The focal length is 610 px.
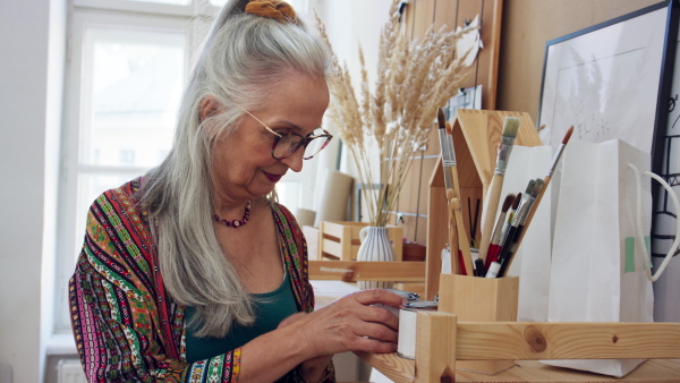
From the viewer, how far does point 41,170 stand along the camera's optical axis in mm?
2789

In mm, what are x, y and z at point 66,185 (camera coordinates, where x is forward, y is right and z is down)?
(3311, -1475, -34)

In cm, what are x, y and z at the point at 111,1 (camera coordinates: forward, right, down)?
(332, -124, -103)

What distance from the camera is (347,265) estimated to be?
1.66 m

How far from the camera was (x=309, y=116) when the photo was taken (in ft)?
3.69

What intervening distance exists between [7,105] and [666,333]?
109 inches

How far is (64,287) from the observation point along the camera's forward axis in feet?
11.0

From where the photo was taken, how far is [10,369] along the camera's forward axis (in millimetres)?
2748

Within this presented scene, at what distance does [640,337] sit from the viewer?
2.56 ft

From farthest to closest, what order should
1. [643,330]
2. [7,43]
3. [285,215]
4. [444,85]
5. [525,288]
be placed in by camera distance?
[7,43] → [444,85] → [285,215] → [525,288] → [643,330]

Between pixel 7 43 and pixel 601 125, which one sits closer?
pixel 601 125

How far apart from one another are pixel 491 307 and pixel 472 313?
0.03 m

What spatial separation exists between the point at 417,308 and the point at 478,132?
0.40 meters

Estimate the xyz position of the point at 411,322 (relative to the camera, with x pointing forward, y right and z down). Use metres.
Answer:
(0.81, 0.09, 0.17)

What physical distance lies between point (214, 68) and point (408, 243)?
107 cm

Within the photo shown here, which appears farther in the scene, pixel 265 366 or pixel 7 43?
pixel 7 43

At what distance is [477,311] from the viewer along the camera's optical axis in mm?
807

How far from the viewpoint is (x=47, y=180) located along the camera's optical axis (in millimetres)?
2848

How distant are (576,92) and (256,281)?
0.78 m

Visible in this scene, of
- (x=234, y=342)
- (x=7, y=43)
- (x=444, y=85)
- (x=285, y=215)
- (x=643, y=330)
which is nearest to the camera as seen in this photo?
(x=643, y=330)

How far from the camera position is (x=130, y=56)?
345 centimetres

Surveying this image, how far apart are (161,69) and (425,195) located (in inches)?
79.2

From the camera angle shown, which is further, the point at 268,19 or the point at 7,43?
the point at 7,43
